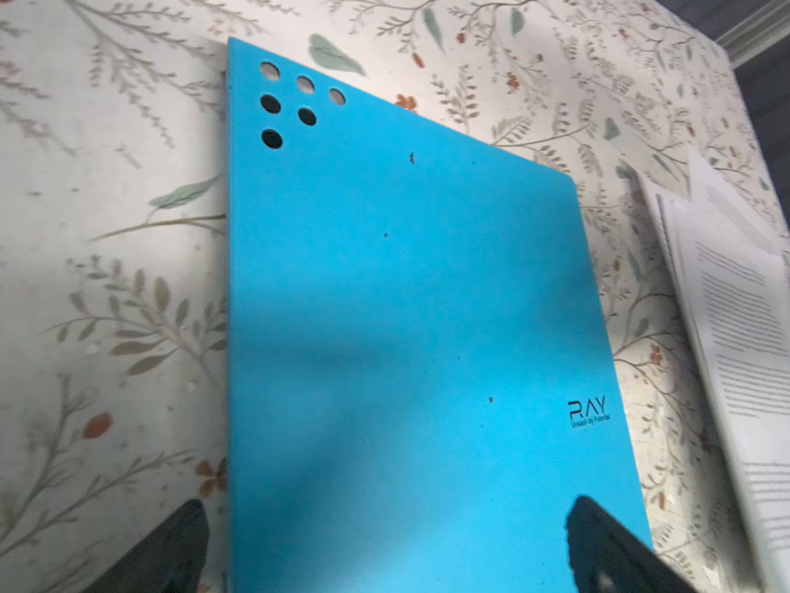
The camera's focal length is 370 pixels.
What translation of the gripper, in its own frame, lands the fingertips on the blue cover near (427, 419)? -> 1.9 centimetres right; 2.0 centimetres down; 5.7 centimetres forward.
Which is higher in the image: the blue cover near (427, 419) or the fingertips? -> The blue cover near (427, 419).
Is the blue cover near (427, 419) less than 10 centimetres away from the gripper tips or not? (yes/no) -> Yes.
